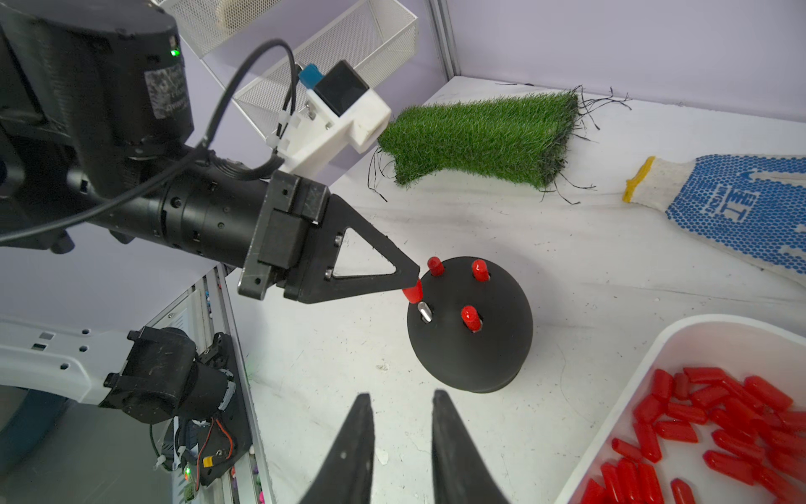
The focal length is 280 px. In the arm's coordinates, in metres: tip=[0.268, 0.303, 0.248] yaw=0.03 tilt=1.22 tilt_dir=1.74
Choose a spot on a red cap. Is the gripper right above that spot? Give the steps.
Red cap: pixel (480, 266)
Where the gripper would land: (491, 478)
Error right in the image: about 0.034 m (measured in the arm's xy plane; from this camera angle, the point appears left of the landing spot)
Error up in the image: about 0.118 m
Image right, in the arm's axes = (cos(yaw), sin(yaw)) = (cos(0.03), sin(0.03)) = (1.000, 0.030)
Image up, in the arm's axes = (-sin(yaw), cos(yaw)) = (-0.030, 1.000)
Move = error right * image right + error up * image up = 0.034 * (1.000, 0.030) + 0.118 * (-0.030, 1.000) = (0.030, 0.119) m
Goal = tip + move = (0.268, 0.303) + (0.030, 0.119) = (0.298, 0.422) m
Distance to move = sqrt(0.030^2 + 0.119^2) = 0.123 m
Lined up (within 0.02 m)? 0.123 >= 0.02, so no
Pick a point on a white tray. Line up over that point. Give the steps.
White tray: pixel (728, 340)
Where the gripper would land: (491, 478)
Error right in the image: about 0.195 m
Error up in the image: about 0.067 m
Image right, in the arm's axes = (cos(yaw), sin(yaw)) = (cos(0.03), sin(0.03)) = (1.000, 0.030)
Image up, in the arm's axes = (-sin(yaw), cos(yaw)) = (-0.030, 1.000)
Move = error right * image right + error up * image up = 0.195 * (1.000, 0.030) + 0.067 * (-0.030, 1.000) = (0.193, 0.073) m
Goal = tip + move = (0.268, 0.303) + (0.193, 0.073) = (0.461, 0.376) m
Distance to move = sqrt(0.193^2 + 0.073^2) = 0.206 m
Lined up already (within 0.02 m)? 0.206 >= 0.02, so no
